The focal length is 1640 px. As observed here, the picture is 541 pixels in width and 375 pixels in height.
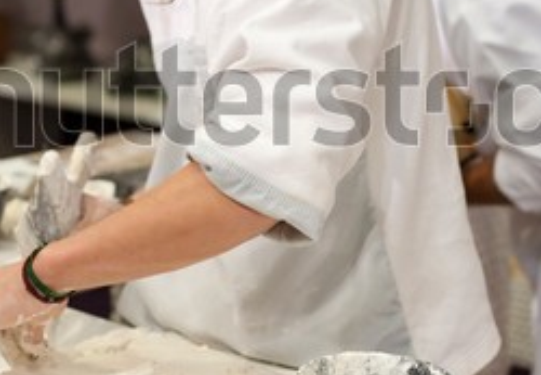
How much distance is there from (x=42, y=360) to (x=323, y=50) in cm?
52

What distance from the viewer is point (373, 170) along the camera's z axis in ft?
5.90

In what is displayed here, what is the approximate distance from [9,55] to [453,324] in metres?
4.44

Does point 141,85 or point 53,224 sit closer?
point 53,224

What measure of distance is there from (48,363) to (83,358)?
46 millimetres

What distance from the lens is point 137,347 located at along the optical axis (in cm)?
190

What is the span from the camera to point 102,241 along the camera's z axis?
1638 mm

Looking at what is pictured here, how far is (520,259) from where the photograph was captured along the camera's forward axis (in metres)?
2.70

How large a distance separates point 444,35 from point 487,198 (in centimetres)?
28

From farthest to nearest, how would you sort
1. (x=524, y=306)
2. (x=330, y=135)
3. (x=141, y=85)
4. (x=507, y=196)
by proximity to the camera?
(x=141, y=85), (x=524, y=306), (x=507, y=196), (x=330, y=135)

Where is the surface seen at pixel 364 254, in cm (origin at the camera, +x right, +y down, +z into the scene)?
(10, 7, 183)

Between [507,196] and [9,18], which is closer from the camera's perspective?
[507,196]

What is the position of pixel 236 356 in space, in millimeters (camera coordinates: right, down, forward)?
(-38, 193, 1890)

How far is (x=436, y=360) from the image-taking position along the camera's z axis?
1.89 metres

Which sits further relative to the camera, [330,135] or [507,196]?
[507,196]

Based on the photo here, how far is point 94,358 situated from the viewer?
1855 millimetres

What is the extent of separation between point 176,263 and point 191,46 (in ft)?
1.10

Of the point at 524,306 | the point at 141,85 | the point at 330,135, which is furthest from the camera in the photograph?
the point at 141,85

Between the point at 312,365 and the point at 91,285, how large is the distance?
0.25 m

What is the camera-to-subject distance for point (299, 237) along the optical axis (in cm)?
167

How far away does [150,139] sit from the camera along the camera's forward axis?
2971mm

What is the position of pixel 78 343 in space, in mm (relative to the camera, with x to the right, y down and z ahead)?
(-225, 183, 1942)

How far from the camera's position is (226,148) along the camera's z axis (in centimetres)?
158
